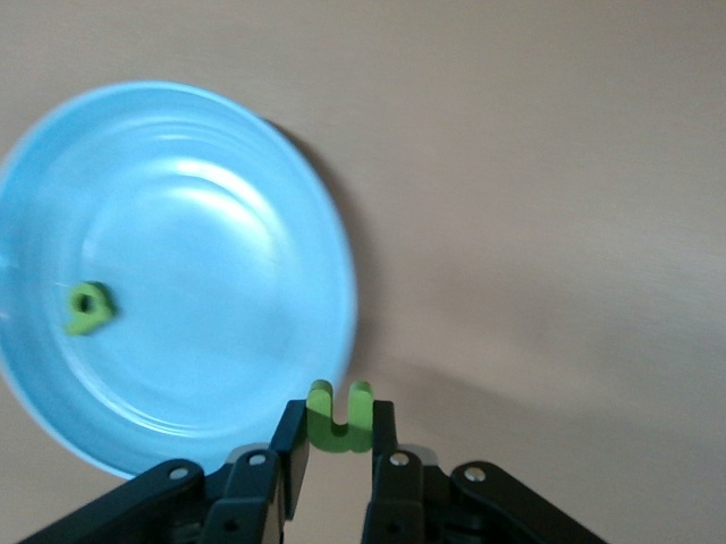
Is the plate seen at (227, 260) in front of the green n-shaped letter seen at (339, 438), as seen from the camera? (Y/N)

N

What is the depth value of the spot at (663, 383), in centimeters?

Estimated at 20.3 cm.

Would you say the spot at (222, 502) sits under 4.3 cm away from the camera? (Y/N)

N

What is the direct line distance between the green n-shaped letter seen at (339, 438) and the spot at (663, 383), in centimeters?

It's about 15.8 cm.

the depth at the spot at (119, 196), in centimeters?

23.2 cm or so.

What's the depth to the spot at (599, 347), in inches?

Estimated at 8.1 in.

